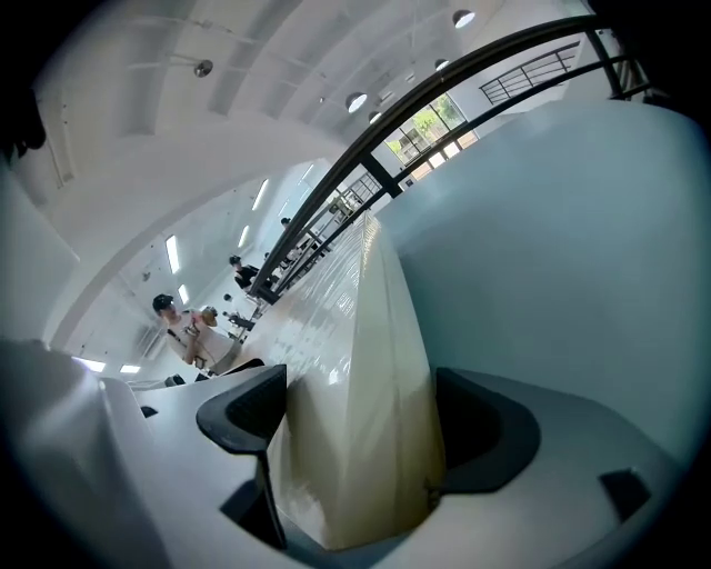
Question: how far apart the surface at (297,222) and the surface at (511,251)
Use a full sentence.
Answer: distance from the surface at (297,222) to the surface at (511,251) is roughly 37.6 inches

Question: Depth-wise, the surface at (436,263) or the surface at (471,328): which comes first? Use a full sentence.
Answer: Measured from the camera, the closer of the surface at (436,263) and the surface at (471,328) is the surface at (471,328).

Question: camera to the surface at (283,160) distance pls
Use a full sentence.
Answer: In this image, the depth of the surface at (283,160) is roughly 103.8 inches.

Question: Tell me if the surface at (399,167) is farther away than the surface at (458,156).
Answer: Yes.

Question: What's the distance from my viewpoint to the surface at (511,251)? Use a full sentence.
Answer: The surface at (511,251) appears at a camera distance of 5.0 inches.

